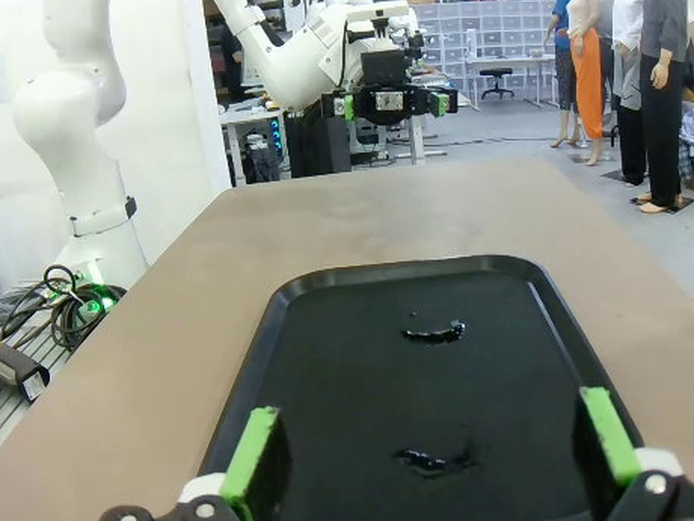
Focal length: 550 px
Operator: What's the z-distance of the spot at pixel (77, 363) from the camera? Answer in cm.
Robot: Depth: 47.1 centimetres.
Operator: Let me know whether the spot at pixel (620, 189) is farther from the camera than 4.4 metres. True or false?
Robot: false
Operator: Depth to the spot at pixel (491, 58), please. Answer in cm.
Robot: 534.9 centimetres from the camera.
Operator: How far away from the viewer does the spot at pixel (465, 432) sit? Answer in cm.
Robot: Around 31.7 centimetres.
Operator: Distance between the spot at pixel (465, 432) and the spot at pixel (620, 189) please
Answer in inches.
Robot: Roughly 138.2 inches in a straight line.
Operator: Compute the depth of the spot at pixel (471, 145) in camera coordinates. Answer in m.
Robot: Around 4.565 metres.
